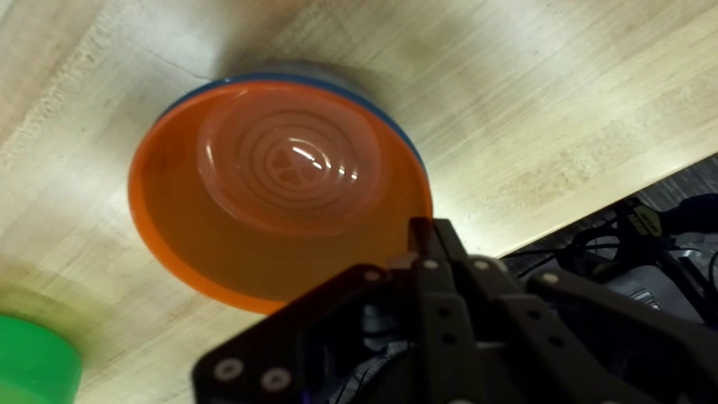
(1) If I'm looking through this camera, how far away is the surface at <266, 259>?
Solution: 0.206 metres.
(2) How much further away from here is the surface at <371, 176> than the surface at <515, 318>?
Solution: 0.109 metres.
(3) Seen from the camera, which is farther off, the surface at <593, 203> or the surface at <567, 92>?
Solution: The surface at <593, 203>.
(4) How far does the camera sit from the surface at <31, 113>?
Solution: 0.199 metres.
